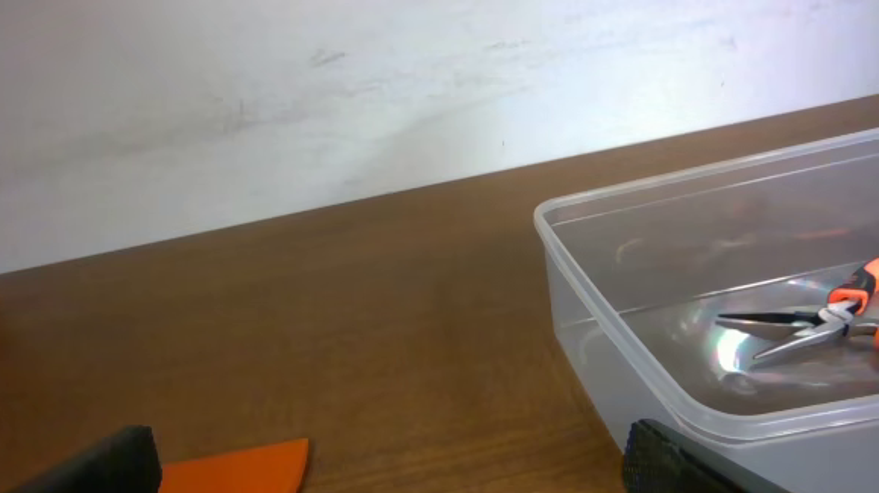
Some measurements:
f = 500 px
If you index the photo as a matrix with rows counted from the top, does the handle seen at [846, 290] sit in an earlier row than the orange scraper seen at [239, 483]? yes
To drag the orange scraper seen at [239, 483] toward the centre of the photo, which way should it be pulled, left or right? right
If the items were listed from top to bottom as they appear in the image, would the handle seen at [846, 290] come after the orange scraper seen at [239, 483]? no
